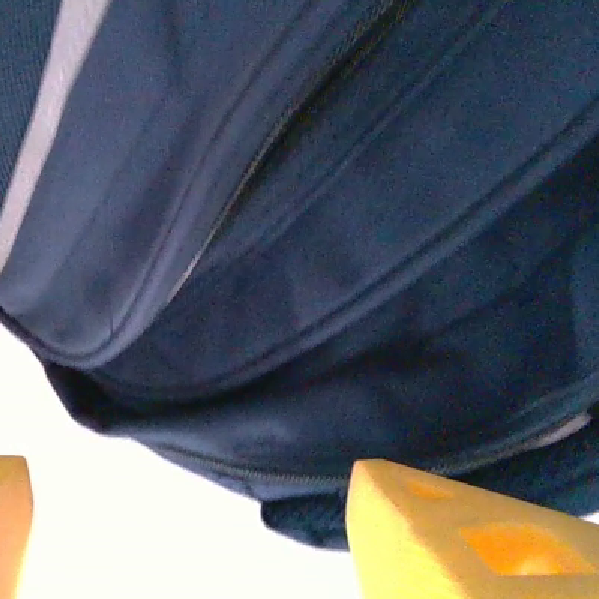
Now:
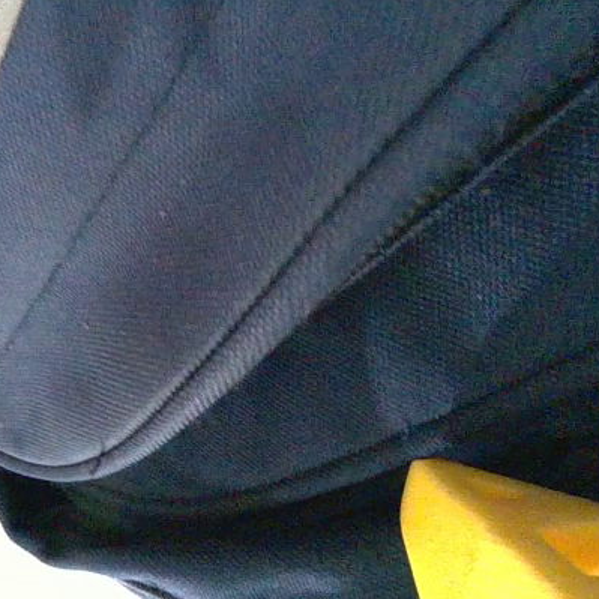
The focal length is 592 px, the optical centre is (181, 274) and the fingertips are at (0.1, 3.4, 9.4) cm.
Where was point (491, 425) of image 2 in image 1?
[367, 318]
